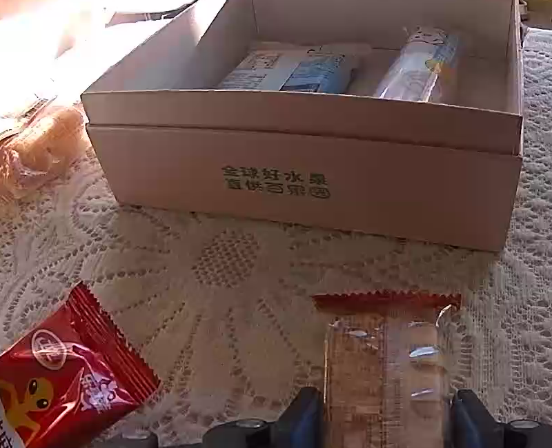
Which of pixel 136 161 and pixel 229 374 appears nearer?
pixel 229 374

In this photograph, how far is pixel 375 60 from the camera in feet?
1.117

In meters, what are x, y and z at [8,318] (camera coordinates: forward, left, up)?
(0.229, 0.136, -0.042)

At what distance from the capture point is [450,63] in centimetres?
28.2

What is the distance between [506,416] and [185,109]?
17.6 centimetres

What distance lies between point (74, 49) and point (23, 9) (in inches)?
3.15

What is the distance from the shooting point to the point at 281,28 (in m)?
0.378

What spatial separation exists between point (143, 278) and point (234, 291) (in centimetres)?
4.6

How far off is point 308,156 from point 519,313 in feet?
0.342

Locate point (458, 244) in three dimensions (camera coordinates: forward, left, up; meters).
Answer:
(0.209, -0.077, -0.008)

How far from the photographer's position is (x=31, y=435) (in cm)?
15.0

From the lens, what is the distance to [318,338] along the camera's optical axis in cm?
19.2

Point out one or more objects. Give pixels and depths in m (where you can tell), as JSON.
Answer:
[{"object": "blue-white packet", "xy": [296, 74], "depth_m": 0.316}, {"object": "open pink box", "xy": [310, 180], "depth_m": 0.214}, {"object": "clear tube pack", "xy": [424, 63]}, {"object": "clear-wrapped biscuit packet", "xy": [386, 367]}]

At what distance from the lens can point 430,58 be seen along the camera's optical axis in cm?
27.6

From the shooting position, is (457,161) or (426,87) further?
(426,87)

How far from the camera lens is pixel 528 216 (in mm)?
219

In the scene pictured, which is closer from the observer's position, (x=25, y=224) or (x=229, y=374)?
(x=229, y=374)

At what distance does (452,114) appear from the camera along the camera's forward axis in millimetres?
174
